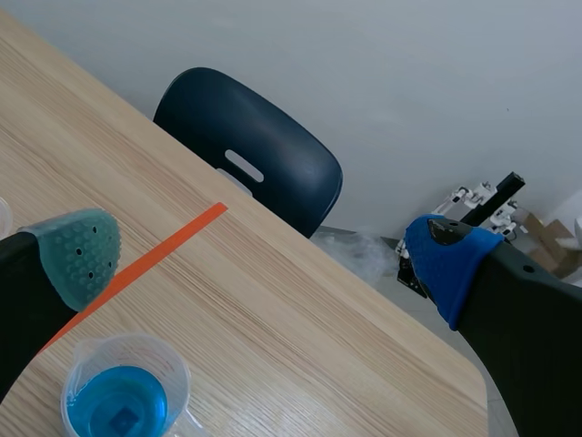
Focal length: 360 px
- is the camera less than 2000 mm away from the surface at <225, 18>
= yes
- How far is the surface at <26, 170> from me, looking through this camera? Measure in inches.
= 18.3
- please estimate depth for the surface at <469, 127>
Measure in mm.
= 1480
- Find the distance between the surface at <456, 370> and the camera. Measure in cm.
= 58.1
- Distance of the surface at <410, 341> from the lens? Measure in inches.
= 22.7
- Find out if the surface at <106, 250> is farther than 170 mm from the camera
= no
